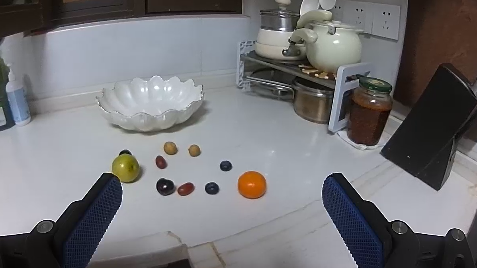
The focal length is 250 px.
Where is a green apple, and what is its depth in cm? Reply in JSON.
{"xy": [126, 169], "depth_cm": 37.3}
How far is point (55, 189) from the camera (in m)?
0.343
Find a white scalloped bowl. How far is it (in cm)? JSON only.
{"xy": [137, 105], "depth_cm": 68.7}
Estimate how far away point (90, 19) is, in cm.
72.5
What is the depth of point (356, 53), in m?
0.537
